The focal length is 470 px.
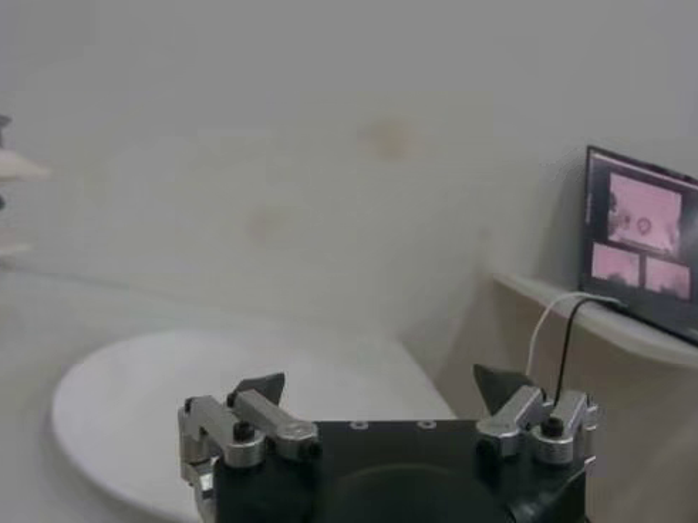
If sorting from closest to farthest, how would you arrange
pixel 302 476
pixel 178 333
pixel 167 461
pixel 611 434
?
pixel 302 476 < pixel 167 461 < pixel 178 333 < pixel 611 434

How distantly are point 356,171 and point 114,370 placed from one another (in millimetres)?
471

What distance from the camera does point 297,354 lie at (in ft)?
1.93

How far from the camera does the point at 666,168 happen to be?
0.86 m

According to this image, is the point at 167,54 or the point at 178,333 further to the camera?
the point at 167,54

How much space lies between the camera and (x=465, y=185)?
809mm

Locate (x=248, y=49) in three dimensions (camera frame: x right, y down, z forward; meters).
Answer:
(-0.151, -0.318, 0.709)

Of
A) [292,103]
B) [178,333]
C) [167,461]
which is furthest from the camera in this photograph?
[292,103]

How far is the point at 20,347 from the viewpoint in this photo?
475 mm

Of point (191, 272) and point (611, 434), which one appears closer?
point (191, 272)

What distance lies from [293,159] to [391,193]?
17.0 centimetres

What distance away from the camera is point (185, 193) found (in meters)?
0.72

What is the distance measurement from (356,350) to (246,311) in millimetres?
188

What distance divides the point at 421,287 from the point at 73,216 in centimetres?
55.8

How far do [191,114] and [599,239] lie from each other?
0.69 metres

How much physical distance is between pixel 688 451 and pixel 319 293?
86.9cm

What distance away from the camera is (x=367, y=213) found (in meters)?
0.78

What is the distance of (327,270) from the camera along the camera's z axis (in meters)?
0.78

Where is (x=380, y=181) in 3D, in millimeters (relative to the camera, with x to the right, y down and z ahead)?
(52, -133, 778)

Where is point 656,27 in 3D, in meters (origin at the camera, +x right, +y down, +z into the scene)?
(0.555, -0.423, 0.832)

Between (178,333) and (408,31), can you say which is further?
(408,31)

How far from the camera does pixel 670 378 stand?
0.92 meters

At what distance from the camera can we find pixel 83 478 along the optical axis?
0.32m
